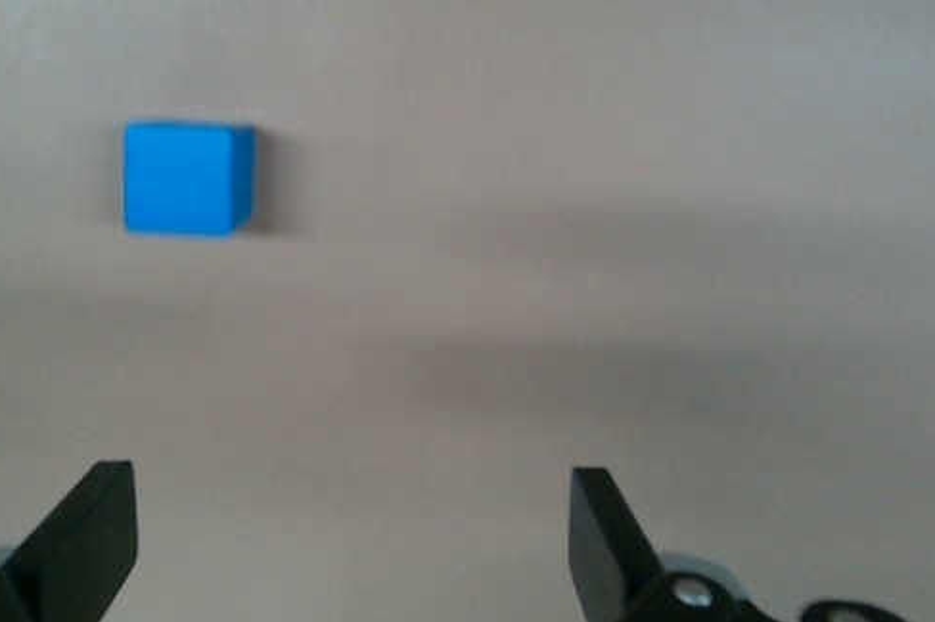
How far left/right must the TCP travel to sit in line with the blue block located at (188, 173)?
83 mm to the left
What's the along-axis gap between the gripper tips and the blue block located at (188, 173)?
about 166 mm
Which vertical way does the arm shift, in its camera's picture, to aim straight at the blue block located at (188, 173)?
up
